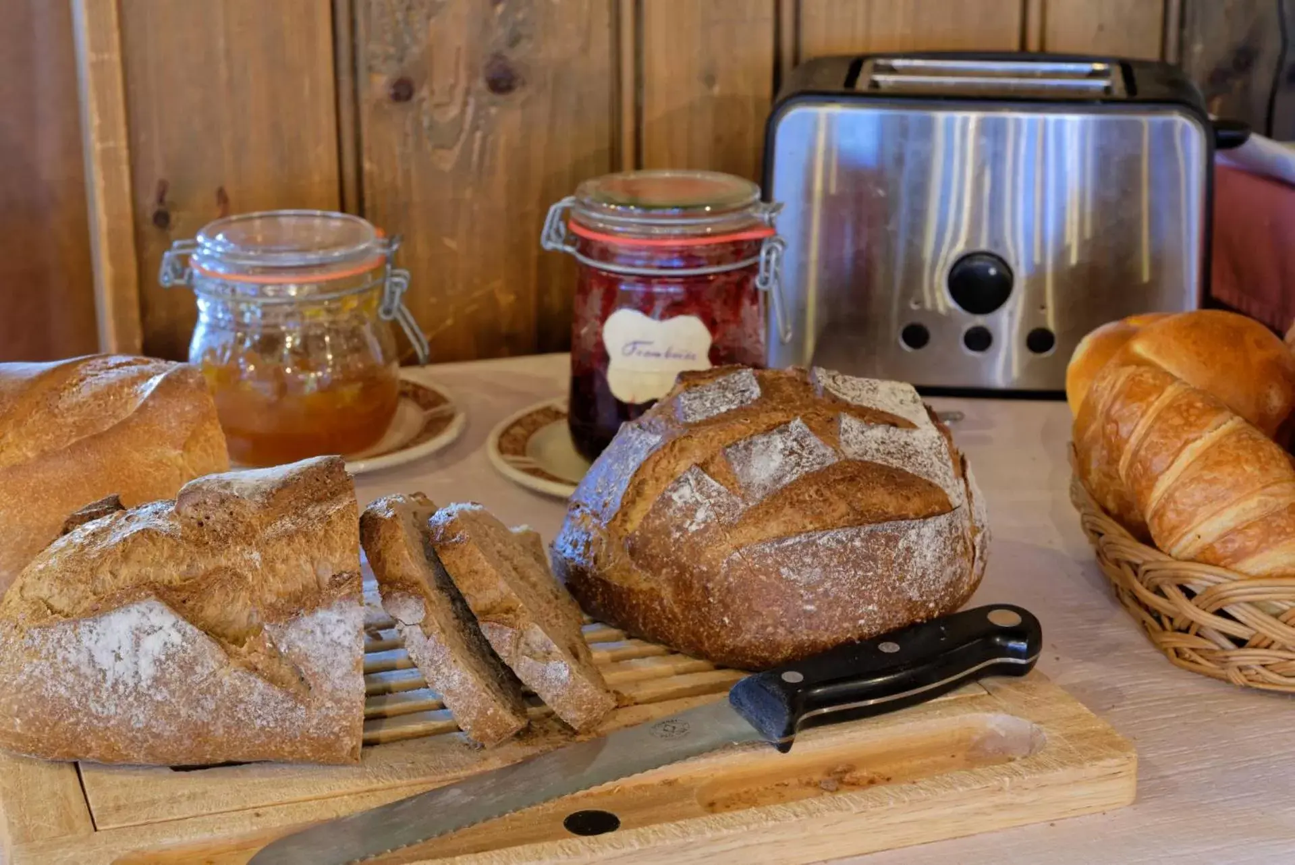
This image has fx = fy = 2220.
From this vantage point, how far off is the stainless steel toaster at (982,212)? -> about 49.4 inches
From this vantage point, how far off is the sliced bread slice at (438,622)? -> about 34.9 inches
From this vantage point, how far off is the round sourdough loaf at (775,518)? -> about 37.0 inches
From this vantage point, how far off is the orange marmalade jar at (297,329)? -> about 45.2 inches
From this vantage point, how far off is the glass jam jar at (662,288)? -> about 44.6 inches
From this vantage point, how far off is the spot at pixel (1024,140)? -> about 48.6 inches
